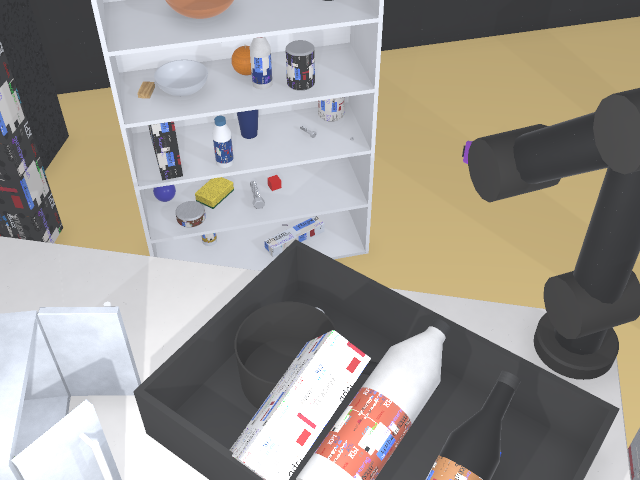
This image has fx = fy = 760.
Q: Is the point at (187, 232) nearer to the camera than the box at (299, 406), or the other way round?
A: The box at (299, 406)
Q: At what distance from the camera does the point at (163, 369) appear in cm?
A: 116.3 centimetres
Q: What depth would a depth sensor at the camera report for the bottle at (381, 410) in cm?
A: 103.8 centimetres
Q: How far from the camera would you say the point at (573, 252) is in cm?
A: 242.9 centimetres
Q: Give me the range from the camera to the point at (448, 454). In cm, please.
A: 103.3 centimetres
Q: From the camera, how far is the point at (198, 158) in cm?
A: 210.8 centimetres
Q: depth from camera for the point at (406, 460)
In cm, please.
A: 118.2 centimetres
